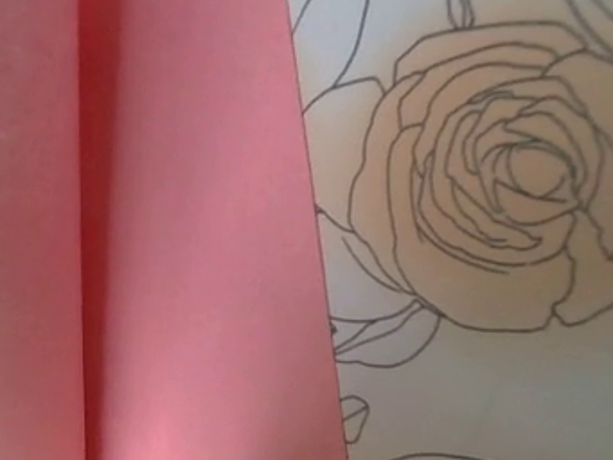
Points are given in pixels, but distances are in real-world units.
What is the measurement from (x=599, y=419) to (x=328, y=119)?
36mm

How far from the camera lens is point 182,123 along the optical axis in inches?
3.22

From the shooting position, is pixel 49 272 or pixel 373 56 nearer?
pixel 373 56

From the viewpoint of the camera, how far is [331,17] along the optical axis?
69 mm

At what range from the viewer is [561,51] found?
0.186 feet

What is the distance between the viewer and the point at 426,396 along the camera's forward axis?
6.9 cm

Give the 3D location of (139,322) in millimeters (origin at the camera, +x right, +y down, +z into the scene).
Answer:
(-22, 12, 92)

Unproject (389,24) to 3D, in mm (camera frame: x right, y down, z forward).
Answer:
(7, -18, 65)

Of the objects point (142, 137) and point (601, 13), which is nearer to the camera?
point (601, 13)

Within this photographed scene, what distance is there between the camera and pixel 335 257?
0.238ft

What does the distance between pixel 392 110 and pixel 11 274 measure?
0.057 meters

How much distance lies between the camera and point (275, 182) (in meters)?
0.075

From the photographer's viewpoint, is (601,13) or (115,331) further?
(115,331)

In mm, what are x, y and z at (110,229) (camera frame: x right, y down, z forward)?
(-26, 0, 92)

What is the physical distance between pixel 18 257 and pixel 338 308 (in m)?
0.047

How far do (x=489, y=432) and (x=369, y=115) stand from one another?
0.103 ft

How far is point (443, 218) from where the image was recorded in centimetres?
6.5

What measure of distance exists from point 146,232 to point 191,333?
0.014m

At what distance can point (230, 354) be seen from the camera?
8.3 centimetres

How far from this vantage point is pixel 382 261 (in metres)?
0.070
